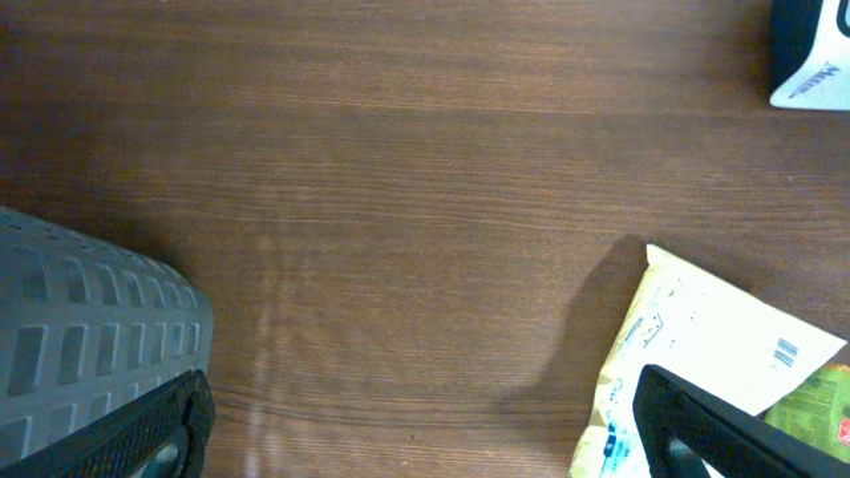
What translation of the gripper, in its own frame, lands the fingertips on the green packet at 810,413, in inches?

Right by 10.2 inches, down by 6.2 inches, forward by 5.4 inches

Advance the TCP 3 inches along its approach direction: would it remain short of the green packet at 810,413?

Yes

